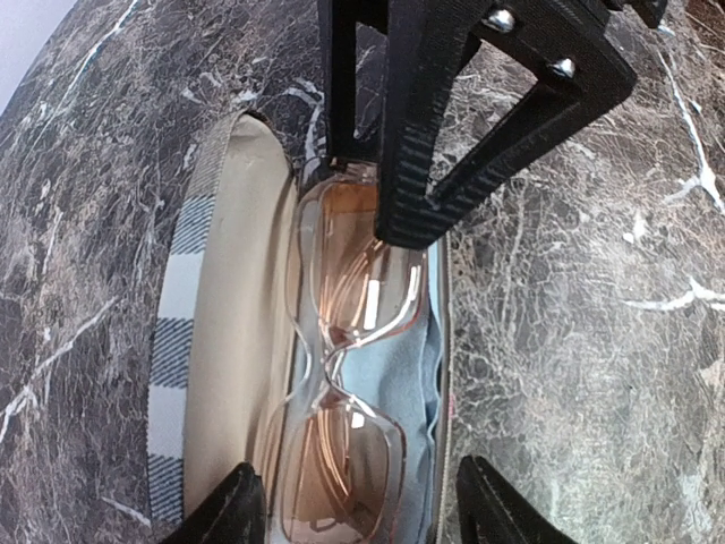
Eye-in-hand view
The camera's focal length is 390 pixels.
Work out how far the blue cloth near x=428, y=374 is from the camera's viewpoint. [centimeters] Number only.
12.2
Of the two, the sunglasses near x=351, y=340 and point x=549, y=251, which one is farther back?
point x=549, y=251
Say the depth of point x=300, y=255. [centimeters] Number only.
13.2
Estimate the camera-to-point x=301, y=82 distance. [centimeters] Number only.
19.8
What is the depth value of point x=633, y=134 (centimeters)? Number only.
16.0
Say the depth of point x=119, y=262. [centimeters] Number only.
18.3
